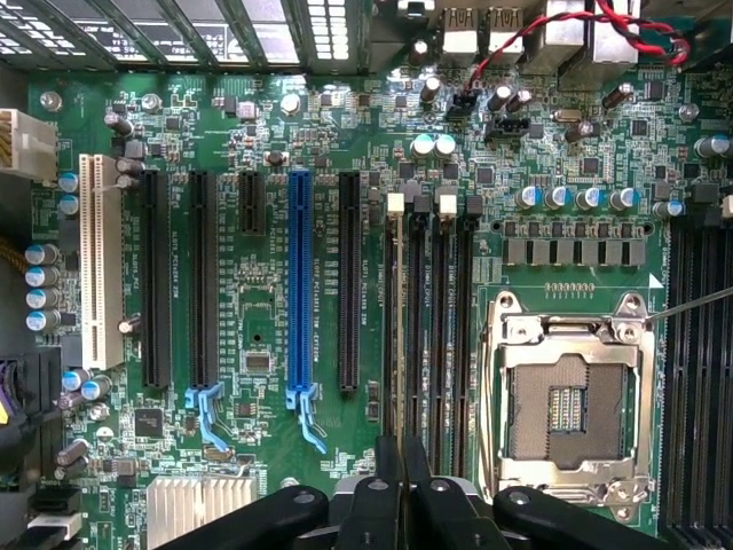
depth at the blue connector located at x=301, y=287	18.9cm.
lens-to-open socket located at x=570, y=407 distance	19.7cm.
viewer distance to the white end clip located at x=394, y=204	17.6cm.
spatial distance the white end clip located at x=394, y=204 to the surface at x=593, y=104	10.1cm.
camera range to the surface at x=593, y=104	19.4cm.
range to the surface at x=715, y=167	19.6cm.
the surface at x=506, y=516/the surface at x=529, y=260 farther from lens	The surface at x=529, y=260.
